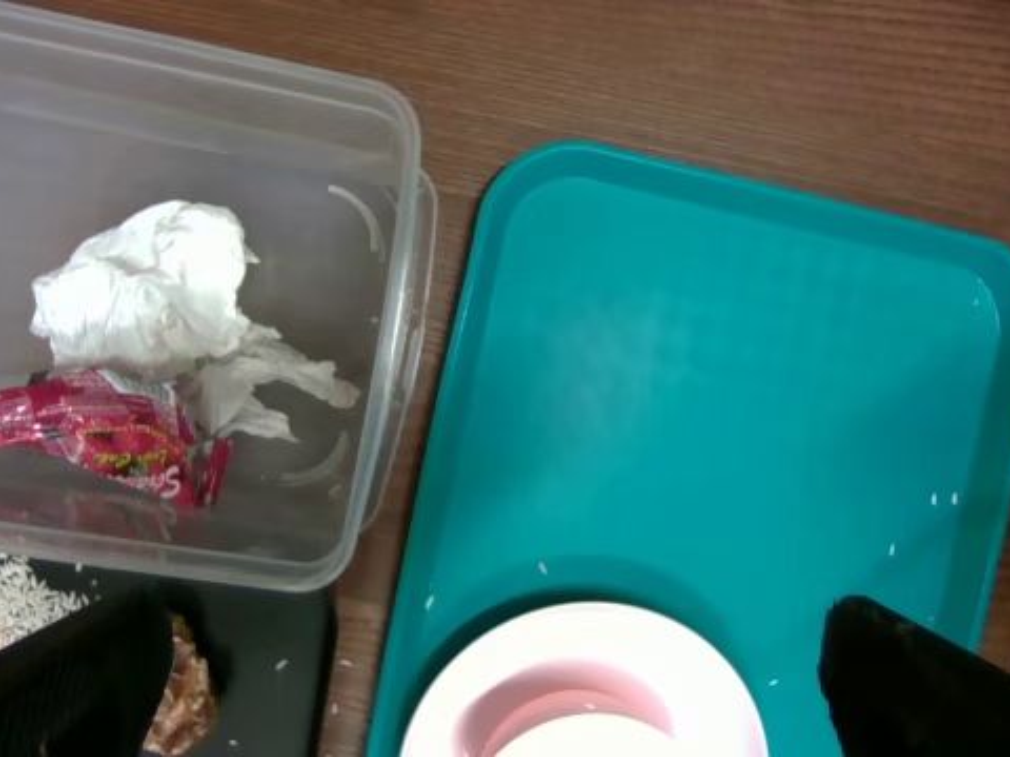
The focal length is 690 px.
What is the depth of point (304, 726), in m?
0.345
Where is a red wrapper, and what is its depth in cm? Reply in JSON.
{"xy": [106, 421], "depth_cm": 28.6}
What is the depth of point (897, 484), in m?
0.366
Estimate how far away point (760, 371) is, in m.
0.358
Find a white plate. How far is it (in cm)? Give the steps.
Pixel: (588, 655)
Opposite edges: (436, 680), (739, 680)
Apparent size = 739 - 436 = 303 px
Real size ≈ 15.3 cm
Depth = focal length * real size / apparent size = 690 * 15.3 / 303 = 34.8 cm
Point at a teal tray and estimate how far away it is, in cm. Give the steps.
Pixel: (745, 358)
Opposite edges: (430, 438), (994, 567)
Apparent size = sqrt((994 - 430)^2 + (567 - 438)^2) = 579 px
Real size ≈ 30.6 cm
Depth = focal length * real size / apparent size = 690 * 30.6 / 579 = 36.5 cm
